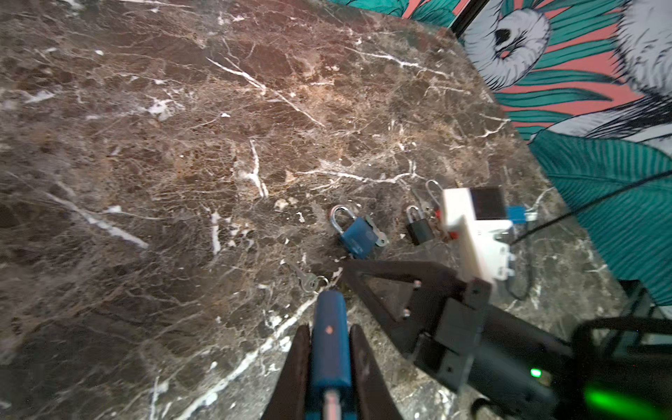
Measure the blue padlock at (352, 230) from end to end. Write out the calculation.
True size ≈ 6.4 cm
Edge pixels: (331, 209), (371, 250)
Size in the image = √((371 - 331)² + (250 - 209)²) = 57 px
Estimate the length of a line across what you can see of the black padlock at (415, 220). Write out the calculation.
True size ≈ 5.1 cm
Edge pixels: (409, 206), (425, 241)
Size in the image = √((425 - 409)² + (241 - 206)²) = 38 px
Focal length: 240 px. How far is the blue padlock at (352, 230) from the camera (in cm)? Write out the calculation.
Depth = focal length · true size / size in the image = 240 · 6.4 / 57 = 26.9 cm
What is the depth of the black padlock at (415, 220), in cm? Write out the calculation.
Depth = focal length · true size / size in the image = 240 · 5.1 / 38 = 32.2 cm
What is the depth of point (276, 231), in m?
0.249
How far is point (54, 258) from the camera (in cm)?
17.7
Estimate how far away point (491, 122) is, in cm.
53.0
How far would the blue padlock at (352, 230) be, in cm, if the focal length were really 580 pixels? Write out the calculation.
Depth = focal length · true size / size in the image = 580 · 6.4 / 57 = 65.1 cm
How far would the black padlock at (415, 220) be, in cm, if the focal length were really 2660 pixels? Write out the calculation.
Depth = focal length · true size / size in the image = 2660 · 5.1 / 38 = 357.0 cm
